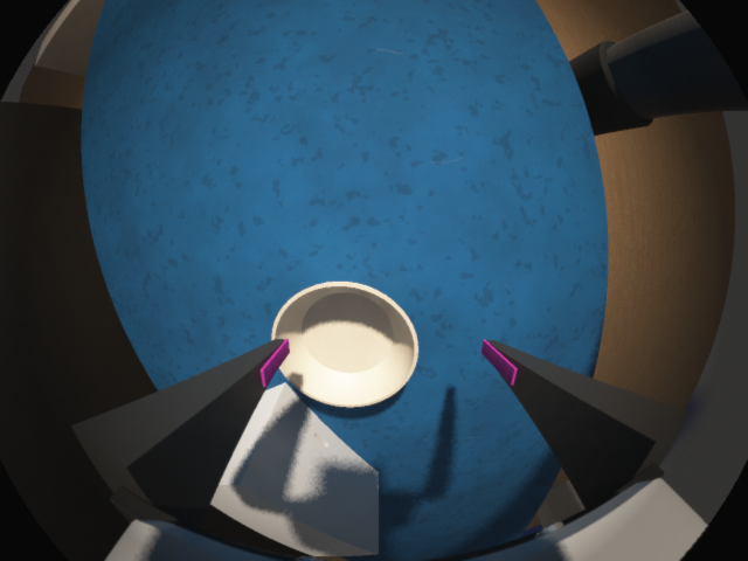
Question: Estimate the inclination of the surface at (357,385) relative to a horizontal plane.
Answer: 58°

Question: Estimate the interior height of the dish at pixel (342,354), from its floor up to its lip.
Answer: 0.023 meters

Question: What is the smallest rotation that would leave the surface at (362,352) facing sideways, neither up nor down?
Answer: 90°

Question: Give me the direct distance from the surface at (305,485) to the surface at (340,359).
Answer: 0.105 meters

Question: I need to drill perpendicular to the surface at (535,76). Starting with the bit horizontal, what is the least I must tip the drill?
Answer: 90°

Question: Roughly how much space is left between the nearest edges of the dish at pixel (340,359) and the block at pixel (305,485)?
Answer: 0.028 meters

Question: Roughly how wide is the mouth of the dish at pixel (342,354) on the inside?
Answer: 0.091 meters

